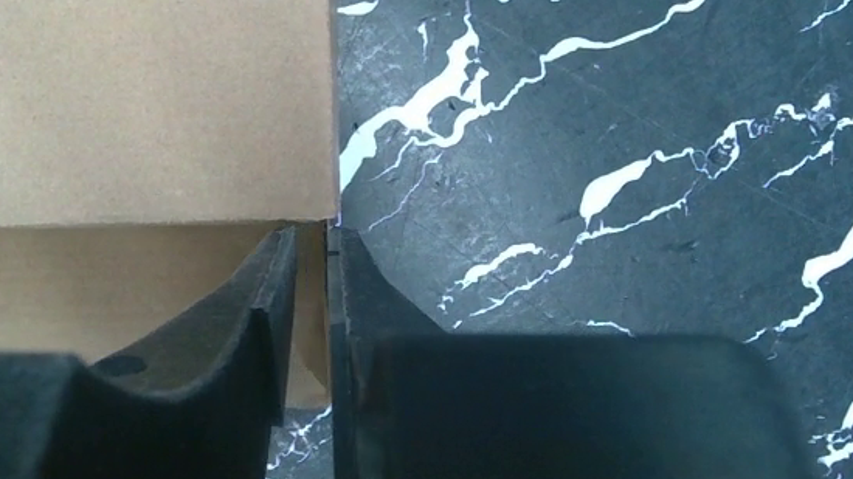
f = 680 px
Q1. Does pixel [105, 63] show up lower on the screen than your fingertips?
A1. No.

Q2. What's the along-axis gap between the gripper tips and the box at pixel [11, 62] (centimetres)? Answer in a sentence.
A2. Ignoring sideways offset, the box at pixel [11, 62] is ahead of the fingertips along the gripper's axis by 2.3 centimetres.

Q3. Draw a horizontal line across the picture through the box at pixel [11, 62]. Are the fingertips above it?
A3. No.

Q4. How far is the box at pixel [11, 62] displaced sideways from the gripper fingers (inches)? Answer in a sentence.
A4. The left/right displacement of the box at pixel [11, 62] relative to the tool tip is 2.4 inches left.

